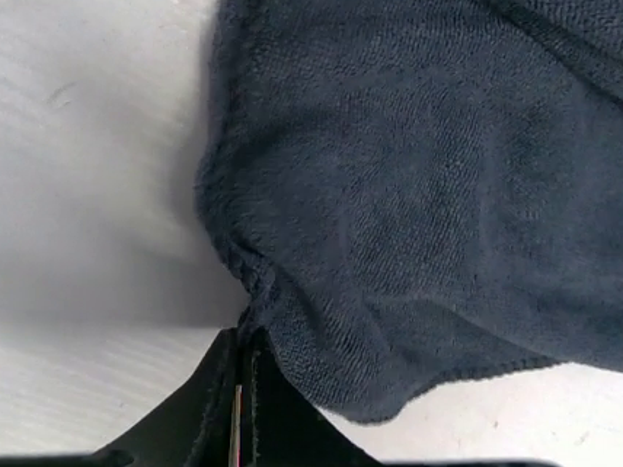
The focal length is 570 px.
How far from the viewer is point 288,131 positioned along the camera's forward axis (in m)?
0.13

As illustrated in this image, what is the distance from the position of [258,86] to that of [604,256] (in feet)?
0.40

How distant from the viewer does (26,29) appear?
10.9cm

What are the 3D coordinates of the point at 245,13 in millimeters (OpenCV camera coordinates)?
(-14, -46, 119)

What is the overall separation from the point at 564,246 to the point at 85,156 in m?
0.14

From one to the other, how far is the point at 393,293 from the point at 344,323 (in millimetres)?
16

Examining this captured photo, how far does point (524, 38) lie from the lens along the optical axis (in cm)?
13.8

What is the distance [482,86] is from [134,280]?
9.9 centimetres

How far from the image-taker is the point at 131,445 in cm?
7.6

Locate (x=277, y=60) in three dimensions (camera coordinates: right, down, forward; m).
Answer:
(-0.008, -0.038, 0.124)

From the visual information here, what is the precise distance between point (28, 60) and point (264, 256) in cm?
6.9

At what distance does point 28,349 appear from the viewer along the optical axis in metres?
0.14

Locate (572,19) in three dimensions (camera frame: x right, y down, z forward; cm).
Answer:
(5.9, -4.8, 13.1)

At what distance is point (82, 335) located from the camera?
14.3 centimetres

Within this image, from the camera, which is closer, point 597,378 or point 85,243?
point 85,243

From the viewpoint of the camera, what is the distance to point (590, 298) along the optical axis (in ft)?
0.62

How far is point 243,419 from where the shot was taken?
90mm

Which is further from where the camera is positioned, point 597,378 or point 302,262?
point 597,378

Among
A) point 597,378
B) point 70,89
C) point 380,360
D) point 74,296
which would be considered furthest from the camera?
point 597,378

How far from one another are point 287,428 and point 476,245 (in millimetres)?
96

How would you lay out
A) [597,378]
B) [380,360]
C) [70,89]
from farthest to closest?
[597,378], [380,360], [70,89]

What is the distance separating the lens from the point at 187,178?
13.3 centimetres
